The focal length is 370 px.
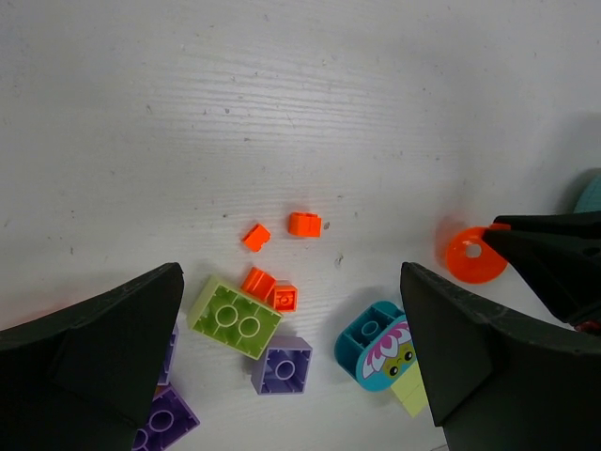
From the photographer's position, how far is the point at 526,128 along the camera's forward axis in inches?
12.59

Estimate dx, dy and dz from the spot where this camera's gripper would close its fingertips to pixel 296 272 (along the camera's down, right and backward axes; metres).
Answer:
(0.012, 0.001, -0.102)

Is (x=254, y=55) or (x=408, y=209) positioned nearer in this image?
(x=254, y=55)

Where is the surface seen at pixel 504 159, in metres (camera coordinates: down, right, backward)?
(-0.062, 0.174, -0.314)

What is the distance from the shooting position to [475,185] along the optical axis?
305 millimetres

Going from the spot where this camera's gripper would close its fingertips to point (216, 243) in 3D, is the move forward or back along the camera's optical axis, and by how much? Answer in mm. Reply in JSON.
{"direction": "forward", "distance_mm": 78}

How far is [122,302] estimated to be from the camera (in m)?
0.10

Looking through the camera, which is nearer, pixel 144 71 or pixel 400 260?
pixel 144 71

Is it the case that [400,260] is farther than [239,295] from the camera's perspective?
Yes

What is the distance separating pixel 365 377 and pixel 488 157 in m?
0.20

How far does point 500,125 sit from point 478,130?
0.082 feet

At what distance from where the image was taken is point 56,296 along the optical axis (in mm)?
197

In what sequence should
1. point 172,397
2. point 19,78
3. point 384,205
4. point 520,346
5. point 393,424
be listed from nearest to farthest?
point 520,346 → point 19,78 → point 172,397 → point 384,205 → point 393,424

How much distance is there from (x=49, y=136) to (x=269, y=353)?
0.17 meters

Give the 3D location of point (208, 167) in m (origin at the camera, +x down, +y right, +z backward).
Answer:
(-0.038, -0.056, -0.219)

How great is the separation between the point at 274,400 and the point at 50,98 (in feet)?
0.75

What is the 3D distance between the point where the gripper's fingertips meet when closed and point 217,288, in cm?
8.2

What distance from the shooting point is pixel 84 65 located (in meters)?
0.19

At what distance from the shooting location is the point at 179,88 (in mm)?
207

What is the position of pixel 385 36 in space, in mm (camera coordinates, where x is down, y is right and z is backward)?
(-135, 57, -254)

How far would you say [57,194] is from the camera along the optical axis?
19.1cm

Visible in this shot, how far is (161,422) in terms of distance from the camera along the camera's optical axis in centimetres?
20.9

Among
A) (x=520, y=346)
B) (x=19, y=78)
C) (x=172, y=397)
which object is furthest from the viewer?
(x=172, y=397)

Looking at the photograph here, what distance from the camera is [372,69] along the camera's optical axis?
25.3cm

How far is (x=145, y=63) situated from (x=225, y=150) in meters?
0.06

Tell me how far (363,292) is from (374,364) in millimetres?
52

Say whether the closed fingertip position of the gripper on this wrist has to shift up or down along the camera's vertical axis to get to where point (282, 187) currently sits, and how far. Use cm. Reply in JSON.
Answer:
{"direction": "up", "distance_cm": 4.4}
